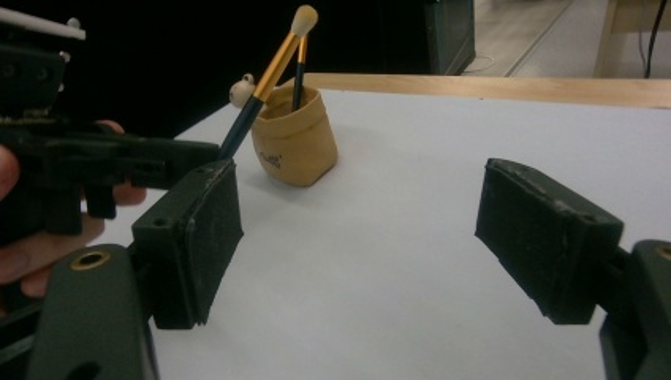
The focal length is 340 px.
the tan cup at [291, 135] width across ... 75mm
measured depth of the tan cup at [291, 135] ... 303mm
